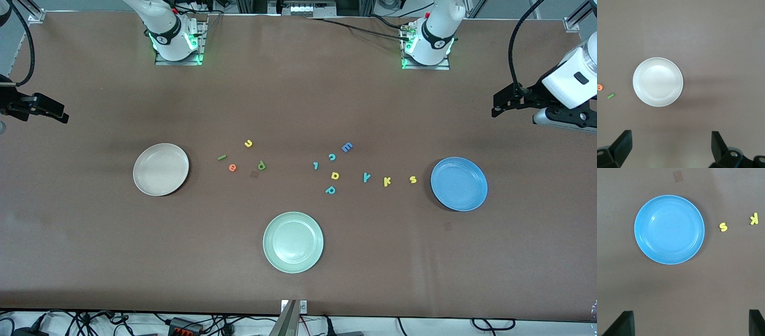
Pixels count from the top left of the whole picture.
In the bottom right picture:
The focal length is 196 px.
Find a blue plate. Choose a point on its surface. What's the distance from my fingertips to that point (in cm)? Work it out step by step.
Where the fingertips would meet: pixel (692, 313), depth ≈ 16.4 cm
Blue plate: pixel (669, 229), depth ≈ 57.0 cm
Forward = object depth − fingertip depth = 57.0 − 16.4 = 40.6 cm
Right of the fingertips ≈ -9.3 cm
Down from the fingertips ≈ -9.3 cm
Distance = √(forward² + right² + down²) = √(40.6² + (-9.3)² + (-9.3)²) = 42.7 cm
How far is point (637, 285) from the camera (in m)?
0.60
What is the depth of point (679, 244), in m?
0.58
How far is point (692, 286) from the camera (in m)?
0.60
